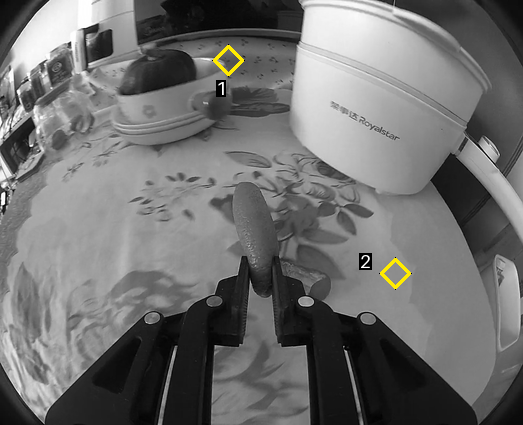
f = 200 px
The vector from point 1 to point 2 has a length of 41.4 centimetres.
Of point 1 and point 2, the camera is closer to point 2.
